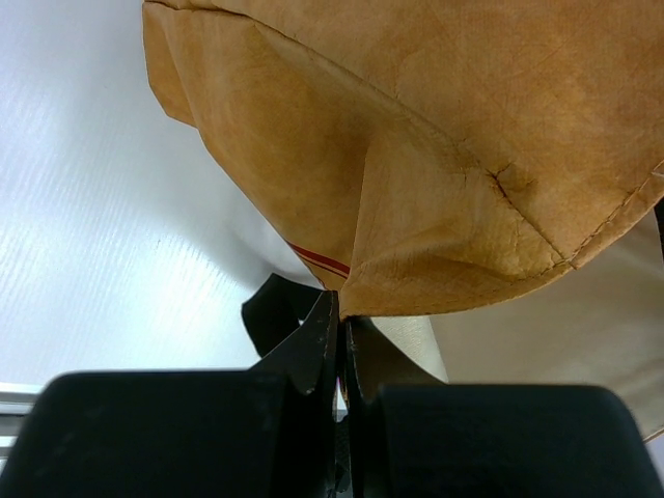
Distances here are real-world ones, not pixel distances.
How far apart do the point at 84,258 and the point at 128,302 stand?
46mm

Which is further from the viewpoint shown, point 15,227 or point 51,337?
point 51,337

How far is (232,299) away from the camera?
353 mm

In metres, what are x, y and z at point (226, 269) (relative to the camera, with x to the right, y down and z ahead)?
(-0.093, 0.016, 0.341)

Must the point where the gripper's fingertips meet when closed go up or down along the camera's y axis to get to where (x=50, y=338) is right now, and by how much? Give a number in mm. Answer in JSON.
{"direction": "down", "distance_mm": 45}

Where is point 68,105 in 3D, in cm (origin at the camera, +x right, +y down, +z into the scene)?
(-16.7, -9.0, 24.9)

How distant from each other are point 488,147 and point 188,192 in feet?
0.823

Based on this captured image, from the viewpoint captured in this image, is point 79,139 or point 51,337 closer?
point 79,139

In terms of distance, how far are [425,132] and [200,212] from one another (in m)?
0.238

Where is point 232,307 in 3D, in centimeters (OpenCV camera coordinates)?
(-9.2, 5.1, 35.6)

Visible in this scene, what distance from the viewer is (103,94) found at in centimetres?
25.6

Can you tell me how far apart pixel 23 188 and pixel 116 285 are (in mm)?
88

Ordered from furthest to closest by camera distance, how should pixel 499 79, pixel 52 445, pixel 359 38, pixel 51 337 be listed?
pixel 51 337 → pixel 359 38 → pixel 499 79 → pixel 52 445

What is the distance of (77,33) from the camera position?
24.0 centimetres

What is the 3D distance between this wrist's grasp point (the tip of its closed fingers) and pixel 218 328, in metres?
0.237

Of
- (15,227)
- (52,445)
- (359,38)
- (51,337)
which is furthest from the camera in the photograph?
(51,337)

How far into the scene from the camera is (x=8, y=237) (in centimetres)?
25.5

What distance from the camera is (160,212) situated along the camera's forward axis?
29.8 cm

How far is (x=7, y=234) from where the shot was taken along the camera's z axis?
25.4cm

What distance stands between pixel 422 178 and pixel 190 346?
0.953ft

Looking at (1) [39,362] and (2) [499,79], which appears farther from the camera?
(1) [39,362]

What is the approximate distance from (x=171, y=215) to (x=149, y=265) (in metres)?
0.042

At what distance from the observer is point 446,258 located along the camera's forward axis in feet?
0.372

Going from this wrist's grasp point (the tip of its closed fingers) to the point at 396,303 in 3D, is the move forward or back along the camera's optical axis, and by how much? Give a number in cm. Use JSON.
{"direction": "back", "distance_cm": 3.6}

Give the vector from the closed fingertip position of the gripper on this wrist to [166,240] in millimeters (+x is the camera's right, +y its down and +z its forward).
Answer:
(-131, -26, 158)

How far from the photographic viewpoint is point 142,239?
298 mm

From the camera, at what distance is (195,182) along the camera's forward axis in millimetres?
304
